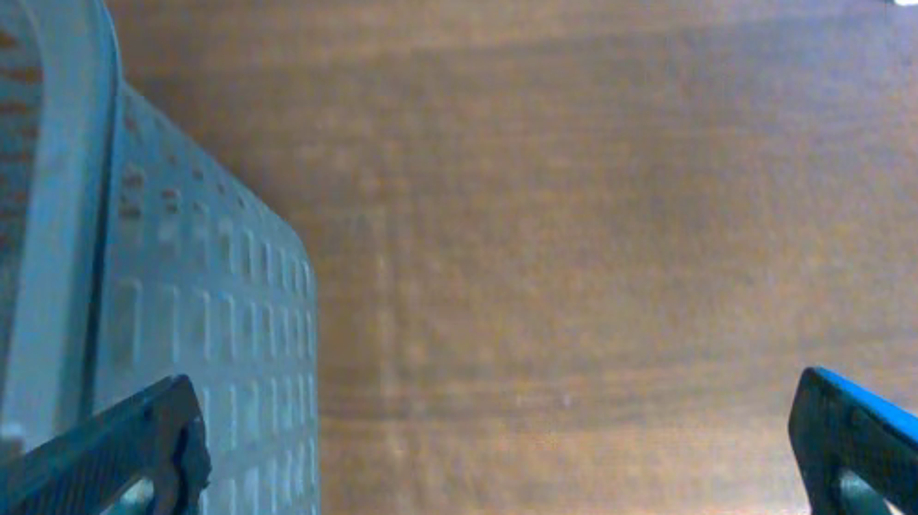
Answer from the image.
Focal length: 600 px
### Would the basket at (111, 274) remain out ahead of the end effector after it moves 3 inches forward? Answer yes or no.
No.

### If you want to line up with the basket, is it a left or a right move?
I'm going with left.

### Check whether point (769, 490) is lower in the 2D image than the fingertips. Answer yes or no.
Yes.

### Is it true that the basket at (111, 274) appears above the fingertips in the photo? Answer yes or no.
Yes.

